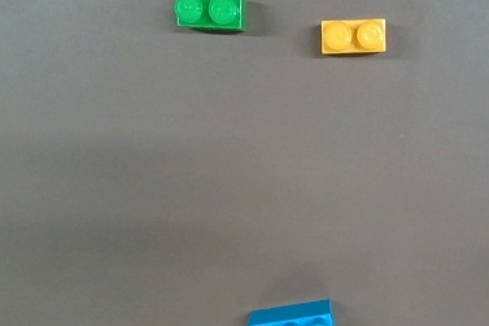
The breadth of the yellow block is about 3 cm.
